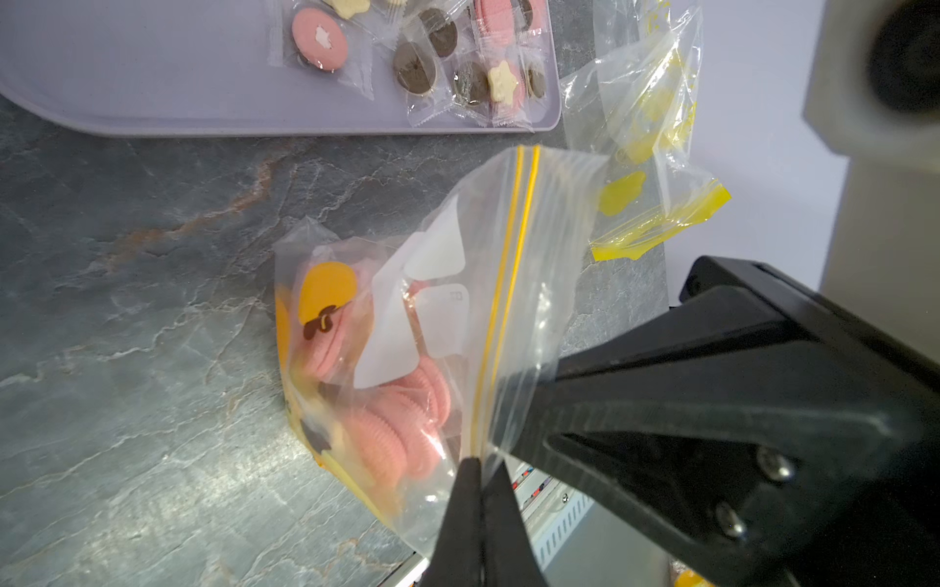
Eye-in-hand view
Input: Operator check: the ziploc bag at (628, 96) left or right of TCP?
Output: right
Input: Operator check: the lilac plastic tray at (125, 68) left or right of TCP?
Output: left
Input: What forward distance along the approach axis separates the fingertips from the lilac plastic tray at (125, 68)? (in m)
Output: 0.11 m
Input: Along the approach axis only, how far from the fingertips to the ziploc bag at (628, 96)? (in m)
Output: 0.32 m
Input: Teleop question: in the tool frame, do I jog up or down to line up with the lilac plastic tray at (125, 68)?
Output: up
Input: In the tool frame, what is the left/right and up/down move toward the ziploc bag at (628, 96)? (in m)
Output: right: 0.16 m, up: 0.10 m
